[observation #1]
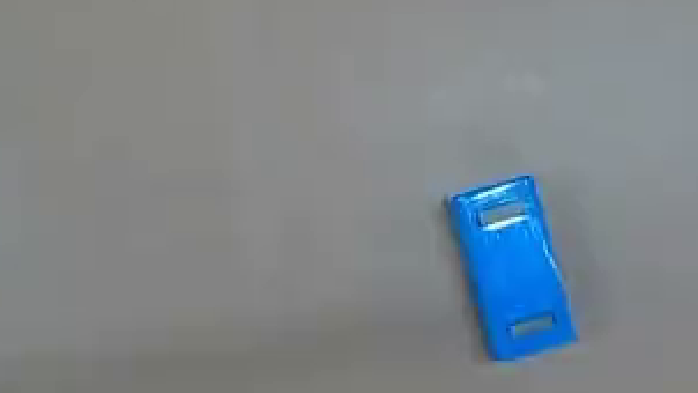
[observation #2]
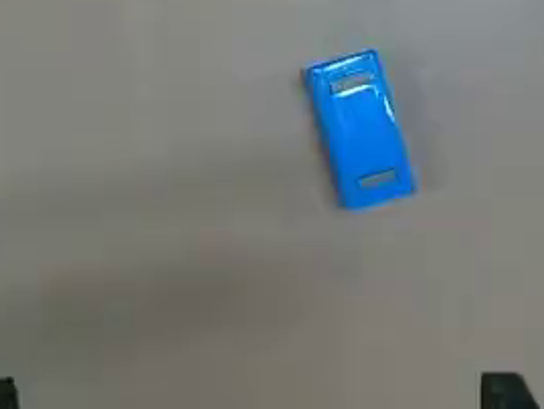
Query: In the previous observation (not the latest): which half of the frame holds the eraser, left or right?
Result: Right
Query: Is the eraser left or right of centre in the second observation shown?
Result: Right
